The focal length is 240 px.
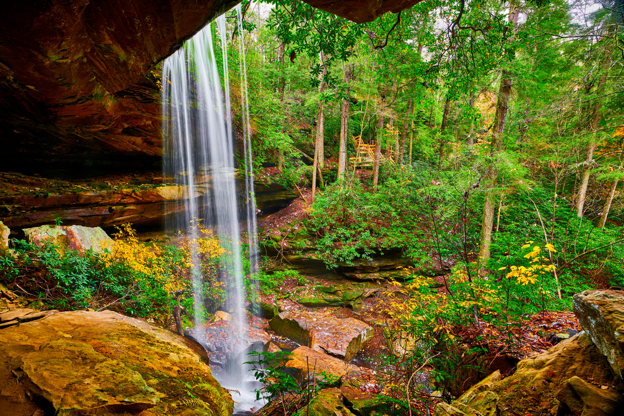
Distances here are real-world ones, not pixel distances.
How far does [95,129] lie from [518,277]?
9.11m

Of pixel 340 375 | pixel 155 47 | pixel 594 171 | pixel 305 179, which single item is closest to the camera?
pixel 155 47

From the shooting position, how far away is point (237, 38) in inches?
398

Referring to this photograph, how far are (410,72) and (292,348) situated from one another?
35.0 feet

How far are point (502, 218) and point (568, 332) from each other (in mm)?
8894

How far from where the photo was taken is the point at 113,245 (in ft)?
21.1

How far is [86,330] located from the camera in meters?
2.61

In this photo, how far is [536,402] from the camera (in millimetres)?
2018

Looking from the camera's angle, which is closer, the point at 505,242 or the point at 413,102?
the point at 505,242

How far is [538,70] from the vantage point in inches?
270

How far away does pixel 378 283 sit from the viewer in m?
9.07

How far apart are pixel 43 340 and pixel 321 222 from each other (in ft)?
28.5

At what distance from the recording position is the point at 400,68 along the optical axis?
378 inches

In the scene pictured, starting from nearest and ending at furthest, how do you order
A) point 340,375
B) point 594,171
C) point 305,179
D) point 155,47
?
1. point 155,47
2. point 340,375
3. point 594,171
4. point 305,179

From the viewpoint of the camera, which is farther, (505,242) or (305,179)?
(305,179)

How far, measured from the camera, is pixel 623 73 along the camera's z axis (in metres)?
5.16

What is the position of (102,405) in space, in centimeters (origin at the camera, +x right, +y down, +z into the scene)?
(-142, 134, 162)

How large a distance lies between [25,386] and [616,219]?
16055 mm

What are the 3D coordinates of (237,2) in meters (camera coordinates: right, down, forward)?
(-0.76, -2.10, 2.45)

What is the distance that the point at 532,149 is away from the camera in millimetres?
9938

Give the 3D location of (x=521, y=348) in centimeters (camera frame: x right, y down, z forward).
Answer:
(249, 167, 285)

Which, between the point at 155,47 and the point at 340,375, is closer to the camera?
the point at 155,47

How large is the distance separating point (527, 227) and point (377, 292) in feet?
19.8
